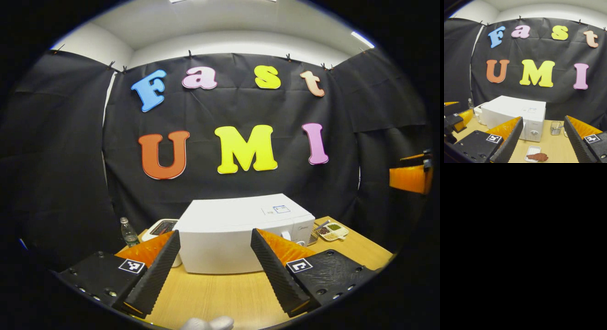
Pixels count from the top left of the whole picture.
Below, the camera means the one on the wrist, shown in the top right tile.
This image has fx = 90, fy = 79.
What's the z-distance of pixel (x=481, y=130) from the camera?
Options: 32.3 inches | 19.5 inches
19.5 inches
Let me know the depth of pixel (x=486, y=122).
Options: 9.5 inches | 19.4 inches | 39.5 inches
19.4 inches
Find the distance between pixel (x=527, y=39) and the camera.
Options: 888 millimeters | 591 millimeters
888 millimeters
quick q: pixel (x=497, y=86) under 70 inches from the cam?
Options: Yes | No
Yes
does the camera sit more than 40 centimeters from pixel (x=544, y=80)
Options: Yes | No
Yes
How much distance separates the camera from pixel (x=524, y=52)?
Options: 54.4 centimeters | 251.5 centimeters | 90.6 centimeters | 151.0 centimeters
90.6 centimeters
